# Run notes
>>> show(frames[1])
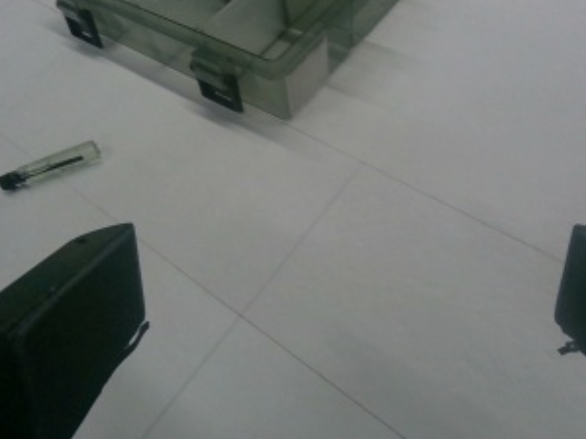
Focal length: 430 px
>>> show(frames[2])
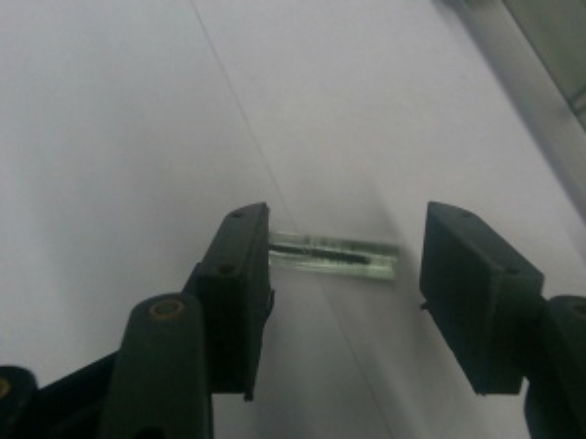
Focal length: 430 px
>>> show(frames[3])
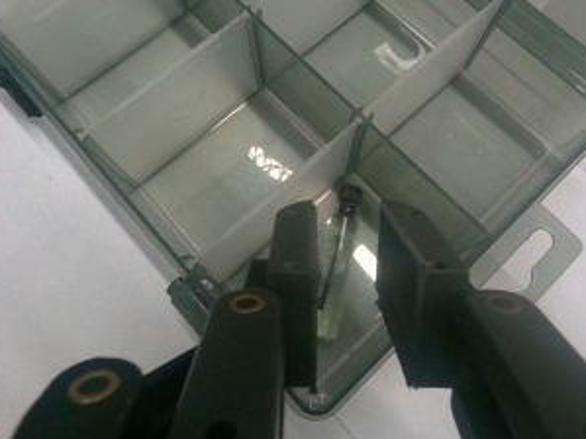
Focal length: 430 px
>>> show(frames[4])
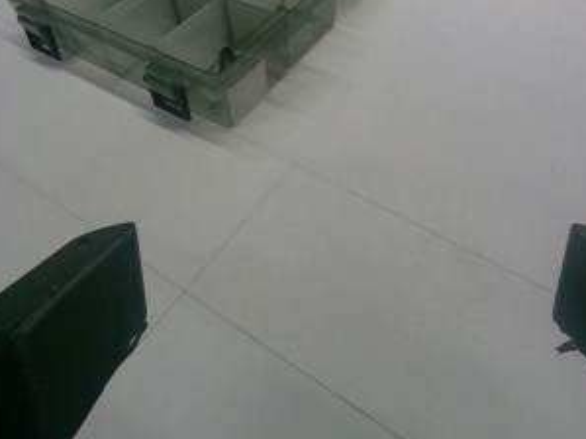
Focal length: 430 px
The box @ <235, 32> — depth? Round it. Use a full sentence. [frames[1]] The box @ <235, 32> sits 23 centimeters from the camera.
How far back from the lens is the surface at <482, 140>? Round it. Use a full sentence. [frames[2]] The surface at <482, 140> lies at roughly 13 centimeters from the camera.
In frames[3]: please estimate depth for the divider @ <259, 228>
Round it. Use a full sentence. The divider @ <259, 228> lies at roughly 12 centimeters from the camera.
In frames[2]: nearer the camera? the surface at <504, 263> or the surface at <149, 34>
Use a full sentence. Of the surface at <504, 263> and the surface at <149, 34>, the lower depth value goes to the surface at <504, 263>.
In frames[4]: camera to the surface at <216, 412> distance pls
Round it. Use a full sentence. The camera is separated from the surface at <216, 412> by 18 centimeters.
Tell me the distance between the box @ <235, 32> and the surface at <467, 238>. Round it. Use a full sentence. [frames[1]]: As the crow flies, the box @ <235, 32> to the surface at <467, 238> is 16 centimeters.
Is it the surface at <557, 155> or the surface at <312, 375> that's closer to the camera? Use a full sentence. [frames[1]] In the depth comparison of the surface at <557, 155> and the surface at <312, 375>, the closer one is the surface at <312, 375>.
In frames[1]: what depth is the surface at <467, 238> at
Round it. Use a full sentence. Seen from the camera, the surface at <467, 238> lies at a depth of 18 centimeters.
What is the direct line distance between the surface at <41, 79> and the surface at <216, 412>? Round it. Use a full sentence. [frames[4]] The real-world distance between the surface at <41, 79> and the surface at <216, 412> is approximately 25 centimeters.
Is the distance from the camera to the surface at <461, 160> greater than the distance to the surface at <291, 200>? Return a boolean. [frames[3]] True
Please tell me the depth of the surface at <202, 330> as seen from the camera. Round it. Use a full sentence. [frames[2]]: Relative to the camera, the surface at <202, 330> sits at a depth of 7 centimeters.
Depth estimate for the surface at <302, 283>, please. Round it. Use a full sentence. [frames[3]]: From where the picture was taken, the surface at <302, 283> is about 7 centimeters away.
